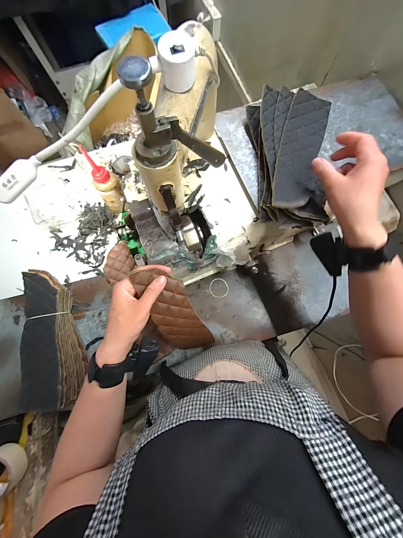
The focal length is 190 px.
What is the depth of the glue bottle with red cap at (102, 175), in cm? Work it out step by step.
Opposite edges: (80, 145), (114, 213)
Actual size: about 17.4 cm
Size in pixels = sqrt((114 - 80)^2 + (213 - 145)^2) = 76 px
Distance from the camera = focal length * actual size / size in pixels = 190 * 17.4 / 76 = 43.5 cm
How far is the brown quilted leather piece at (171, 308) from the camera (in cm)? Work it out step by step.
Opposite edges: (142, 267), (191, 349)
Actual size: about 16.7 cm
Size in pixels = sqrt((191 - 142)^2 + (349 - 267)^2) = 96 px
Distance from the camera = focal length * actual size / size in pixels = 190 * 16.7 / 96 = 33.1 cm
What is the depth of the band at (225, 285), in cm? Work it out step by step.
Opposite edges: (218, 278), (219, 298)
Actual size: about 5.2 cm
Size in pixels = sqrt((219 - 218)^2 + (298 - 278)^2) = 20 px
Distance from the camera = focal length * actual size / size in pixels = 190 * 5.2 / 20 = 49.4 cm
